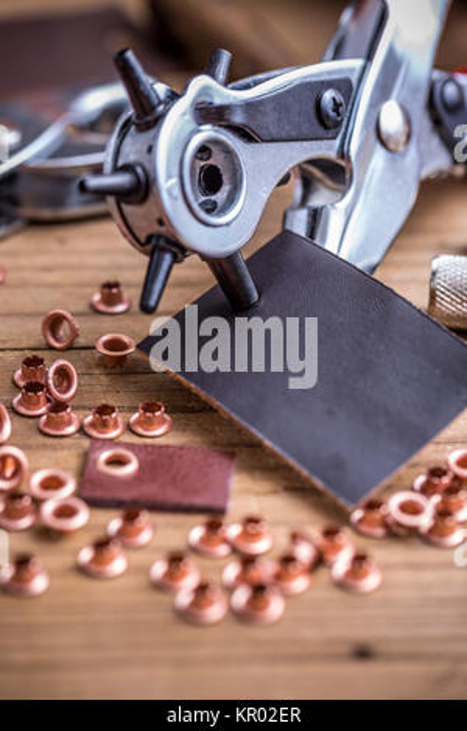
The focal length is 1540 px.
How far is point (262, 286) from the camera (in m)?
0.279
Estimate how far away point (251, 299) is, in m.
0.274
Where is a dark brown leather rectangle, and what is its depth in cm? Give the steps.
Pixel: (162, 478)
Edges: (83, 478), (232, 478)
Apparent size = 232 - 83 = 149 px
True size ≈ 2.5 cm
Distance from the camera = focal length * true size / apparent size = 1540 * 2.5 / 149 = 25.8 cm
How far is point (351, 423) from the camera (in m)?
0.256
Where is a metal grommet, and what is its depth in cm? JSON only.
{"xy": [257, 604], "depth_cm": 23.2}
